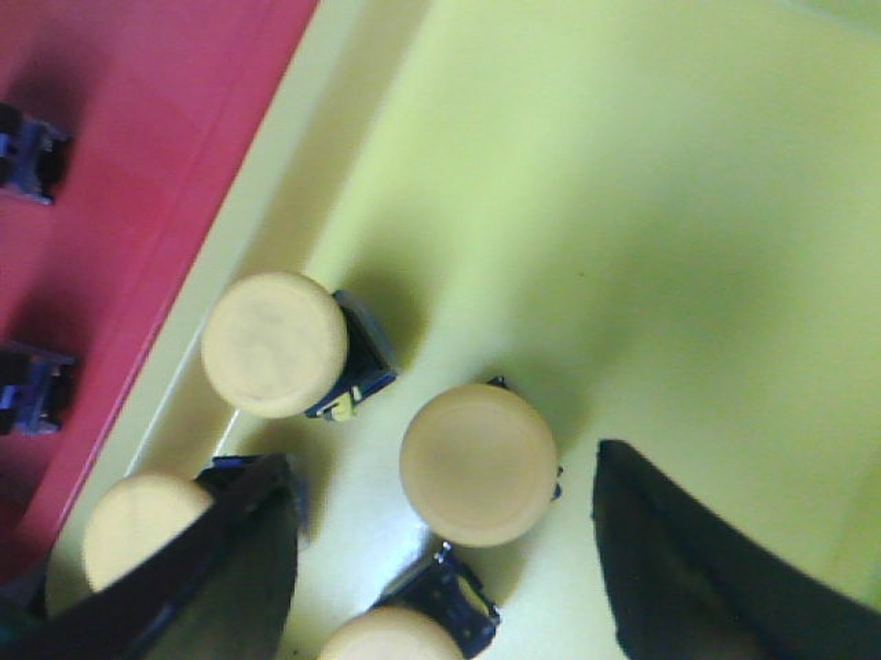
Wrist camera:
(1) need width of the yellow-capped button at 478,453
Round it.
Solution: It's about 0.04 m across.
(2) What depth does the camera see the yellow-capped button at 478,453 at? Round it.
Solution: 0.17 m or so.
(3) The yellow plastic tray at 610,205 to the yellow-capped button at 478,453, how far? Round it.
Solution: About 0.11 m.
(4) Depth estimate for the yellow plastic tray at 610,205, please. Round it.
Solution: The depth is 0.24 m.
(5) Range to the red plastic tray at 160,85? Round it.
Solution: It's about 0.27 m away.
